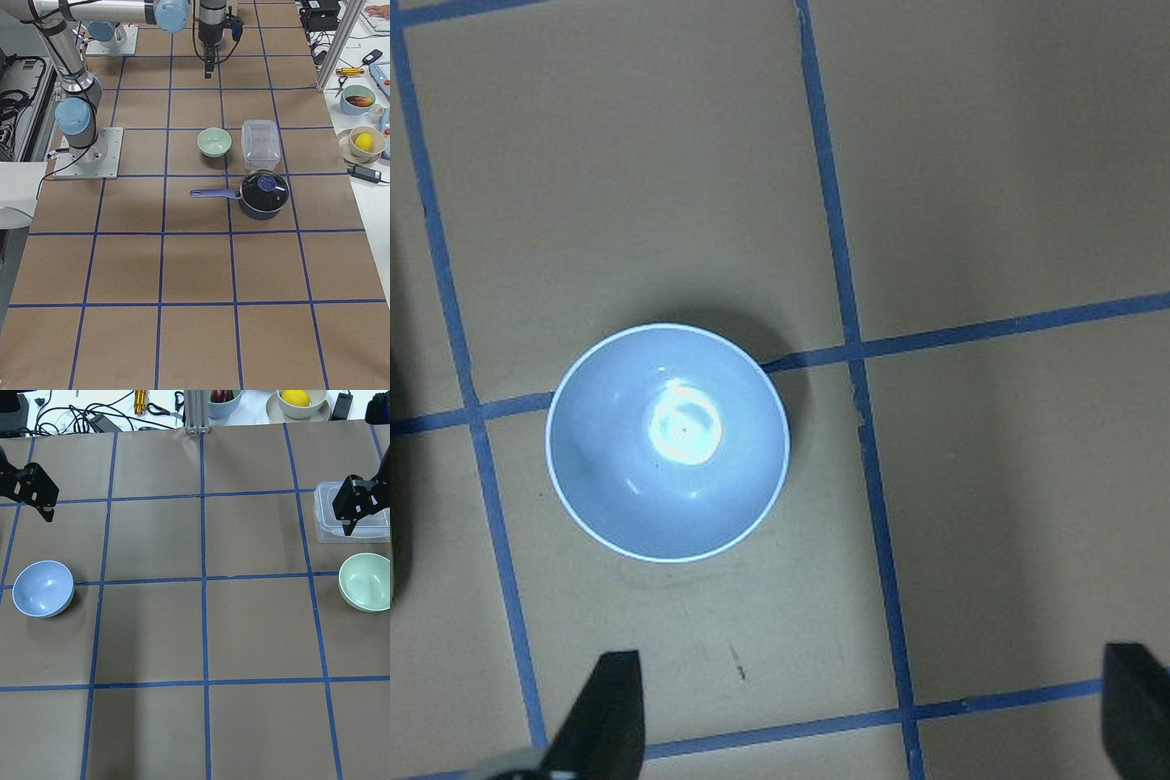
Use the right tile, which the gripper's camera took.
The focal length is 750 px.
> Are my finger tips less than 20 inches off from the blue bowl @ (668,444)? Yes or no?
yes
